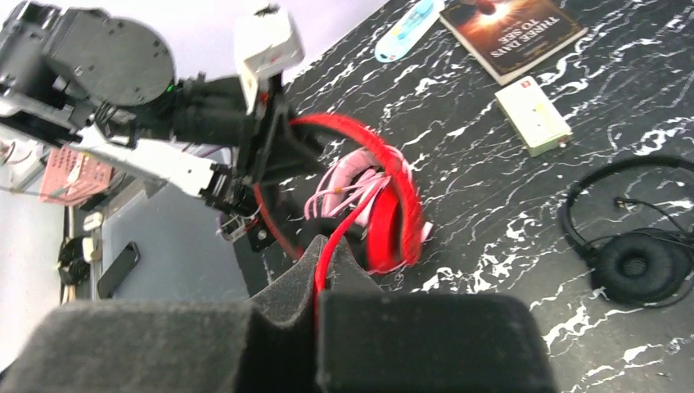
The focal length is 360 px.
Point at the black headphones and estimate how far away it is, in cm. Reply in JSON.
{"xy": [642, 264], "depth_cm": 36.5}
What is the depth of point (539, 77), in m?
0.555
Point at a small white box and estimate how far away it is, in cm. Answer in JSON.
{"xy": [541, 126], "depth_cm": 49.2}
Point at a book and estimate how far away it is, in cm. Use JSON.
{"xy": [511, 32], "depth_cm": 59.4}
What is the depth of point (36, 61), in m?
0.254
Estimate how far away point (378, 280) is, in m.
0.559
